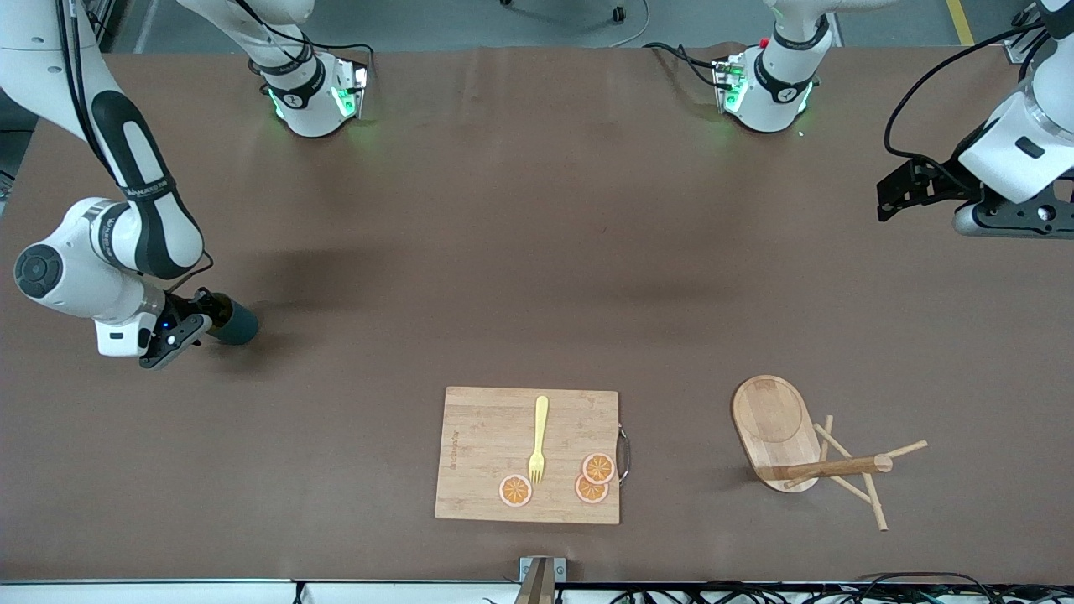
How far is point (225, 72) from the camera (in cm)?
136.1
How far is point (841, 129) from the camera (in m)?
1.28
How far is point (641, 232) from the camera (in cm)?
119.1
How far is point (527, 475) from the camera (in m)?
1.00
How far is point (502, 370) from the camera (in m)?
1.09
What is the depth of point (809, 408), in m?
1.04
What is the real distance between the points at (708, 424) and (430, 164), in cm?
81.7
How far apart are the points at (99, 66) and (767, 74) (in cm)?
114.1
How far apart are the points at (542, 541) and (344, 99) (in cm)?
105.1
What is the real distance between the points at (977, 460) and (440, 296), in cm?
105.8
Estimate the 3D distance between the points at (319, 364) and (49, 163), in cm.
83.6
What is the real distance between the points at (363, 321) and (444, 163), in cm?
40.6
